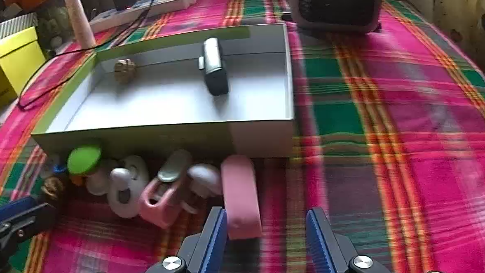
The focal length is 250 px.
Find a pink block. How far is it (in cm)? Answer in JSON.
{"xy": [237, 172], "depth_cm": 14.1}
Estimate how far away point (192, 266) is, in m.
0.075
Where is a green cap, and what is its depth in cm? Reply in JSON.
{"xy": [81, 161], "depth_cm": 14.8}
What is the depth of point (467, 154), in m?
0.162
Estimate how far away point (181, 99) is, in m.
0.224
